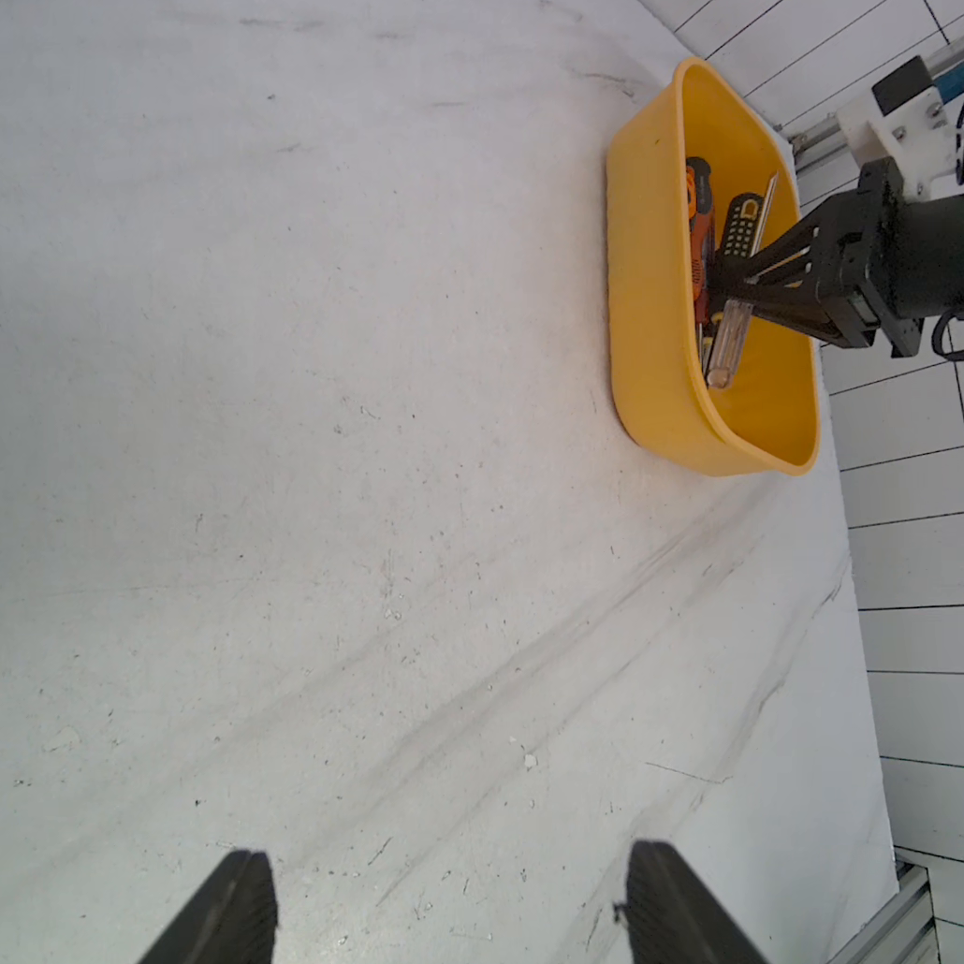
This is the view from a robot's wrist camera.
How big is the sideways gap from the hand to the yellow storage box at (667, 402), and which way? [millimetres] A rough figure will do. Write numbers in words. Right: one hundred forty-nine millimetres
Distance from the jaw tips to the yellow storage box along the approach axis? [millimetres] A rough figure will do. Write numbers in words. Three hundred fifteen millimetres
